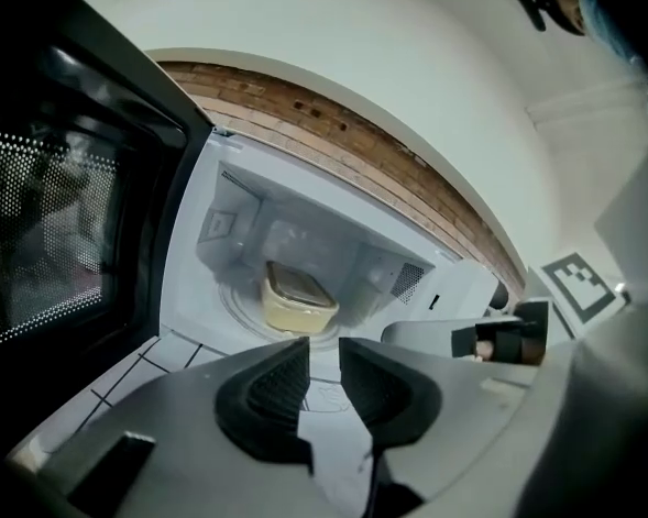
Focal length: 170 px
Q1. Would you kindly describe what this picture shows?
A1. A gripper with black fingers faces an open white microwave that has a lidded, pale yellow container inside it.

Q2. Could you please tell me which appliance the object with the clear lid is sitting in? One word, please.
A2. Microwave

Q3. the depth at the food container at pixel column 294, row 300?
A3. 21.3 cm

Q4. Measured from the camera, is the spot at column 233, row 198 farther than the spot at column 167, row 316?
A4. yep

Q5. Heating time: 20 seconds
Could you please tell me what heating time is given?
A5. 20 seconds

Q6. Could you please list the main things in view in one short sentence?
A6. There is an open microwave, a lidded container, a gripper, white tiles, some brickwork and a black-and-white square marker.

